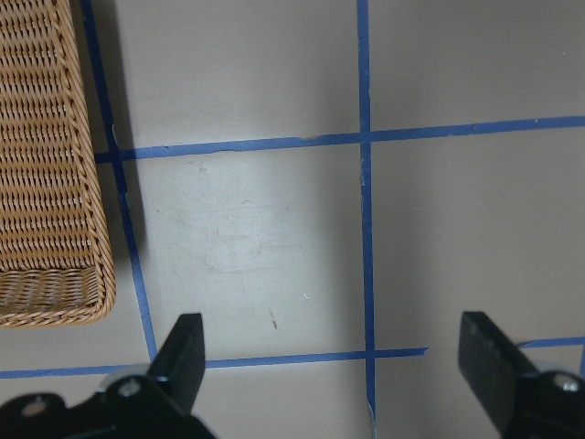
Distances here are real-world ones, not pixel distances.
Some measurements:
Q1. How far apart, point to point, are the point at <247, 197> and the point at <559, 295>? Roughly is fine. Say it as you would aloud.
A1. Thirty-four centimetres.

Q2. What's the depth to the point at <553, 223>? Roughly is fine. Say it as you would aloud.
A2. Forty-two centimetres.

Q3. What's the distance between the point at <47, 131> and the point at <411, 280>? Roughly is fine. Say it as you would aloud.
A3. Thirty-seven centimetres.

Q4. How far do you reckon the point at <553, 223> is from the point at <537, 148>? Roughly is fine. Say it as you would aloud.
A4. Eight centimetres.

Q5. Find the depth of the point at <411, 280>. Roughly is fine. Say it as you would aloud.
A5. Forty-four centimetres.

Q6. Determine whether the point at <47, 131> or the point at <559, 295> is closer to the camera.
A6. The point at <47, 131>.

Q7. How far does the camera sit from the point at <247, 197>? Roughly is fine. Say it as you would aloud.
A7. Forty-one centimetres.

